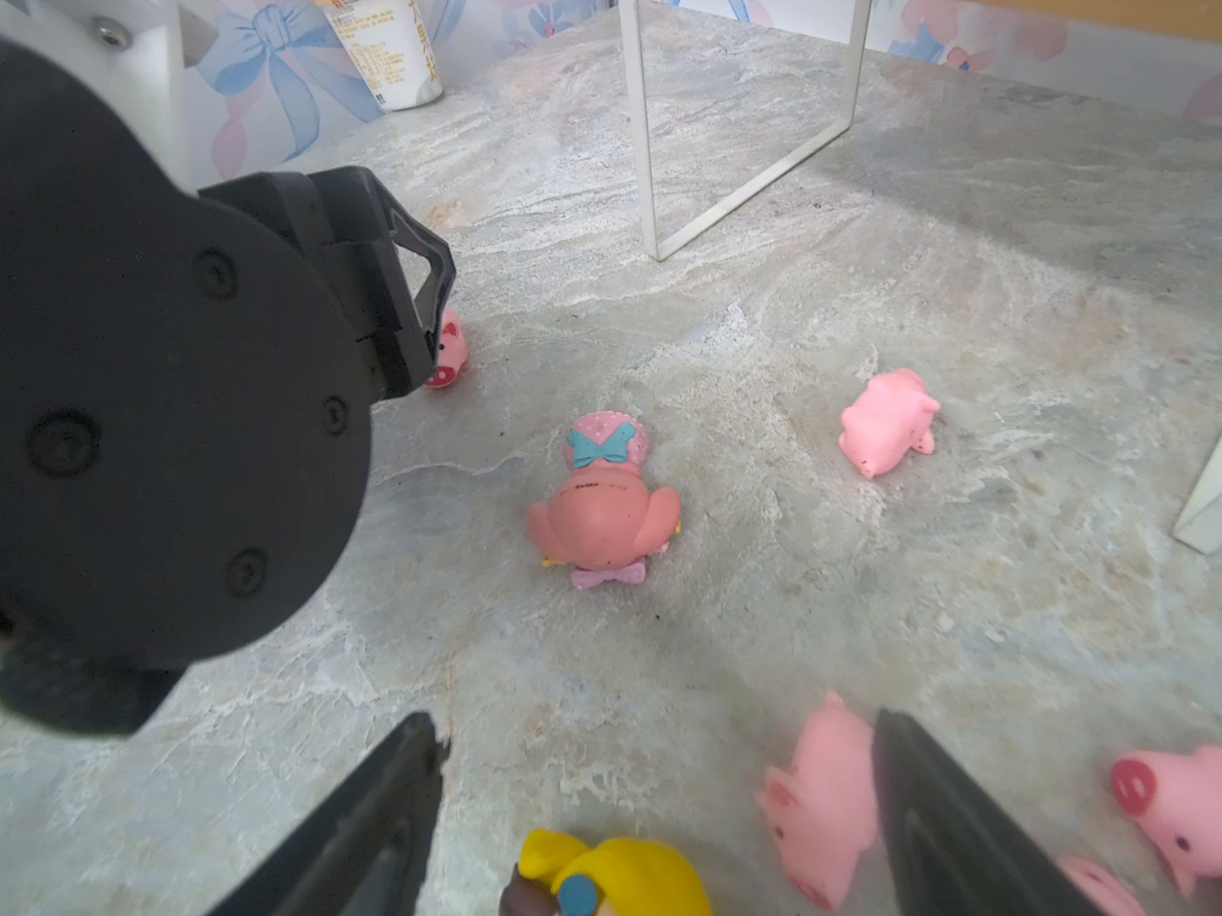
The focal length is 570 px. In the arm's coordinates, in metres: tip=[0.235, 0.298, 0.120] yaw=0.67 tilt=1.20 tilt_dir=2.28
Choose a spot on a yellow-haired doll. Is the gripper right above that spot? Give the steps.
Yellow-haired doll: pixel (622, 878)
Where the gripper would land: (701, 849)
Offset right in the picture ~ -0.018 m
Offset up in the picture ~ -0.010 m
Picture right, in the arm's axes = (cos(yaw), sin(yaw)) = (cos(0.67), sin(0.67)) = (0.784, 0.621)
Picture up, in the arm's axes = (-sin(yaw), cos(yaw)) = (-0.621, 0.784)
Move = offset right * picture right + offset up * picture up = -0.018 * (0.784, 0.621) + (-0.010) * (-0.621, 0.784) = (-0.008, -0.019) m
Goal = tip + move = (0.235, 0.298) + (-0.008, -0.019) = (0.227, 0.279) m
Distance to move = sqrt((-0.008)**2 + (-0.019)**2) = 0.021 m
Lined up (within 0.02 m)? 0.021 >= 0.02, so no
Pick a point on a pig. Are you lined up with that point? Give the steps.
Pig: pixel (822, 791)
Where the gripper would land: (701, 849)
Offset right in the picture ~ 0.035 m
Offset up in the picture ~ 0.009 m
Picture right, in the arm's axes = (cos(yaw), sin(yaw)) = (cos(0.67), sin(0.67)) = (0.784, 0.621)
Picture up, in the arm's axes = (-sin(yaw), cos(yaw)) = (-0.621, 0.784)
Move = offset right * picture right + offset up * picture up = 0.035 * (0.784, 0.621) + 0.009 * (-0.621, 0.784) = (0.022, 0.029) m
Goal = tip + move = (0.235, 0.298) + (0.022, 0.029) = (0.257, 0.327) m
Distance to move = sqrt(0.022**2 + 0.029**2) = 0.036 m
Lined up (within 0.02 m)? 0.036 >= 0.02, so no
